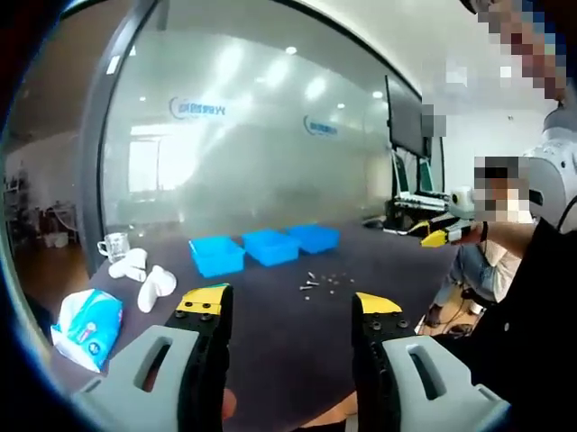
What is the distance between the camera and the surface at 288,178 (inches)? 35.3 in.
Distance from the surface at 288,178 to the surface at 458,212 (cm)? 72.4 cm.
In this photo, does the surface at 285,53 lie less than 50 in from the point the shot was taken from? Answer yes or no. Yes.
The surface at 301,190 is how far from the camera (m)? 0.951 m.
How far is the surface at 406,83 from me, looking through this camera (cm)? 161.0 cm.
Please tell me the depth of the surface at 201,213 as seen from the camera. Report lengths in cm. 68.7 cm.
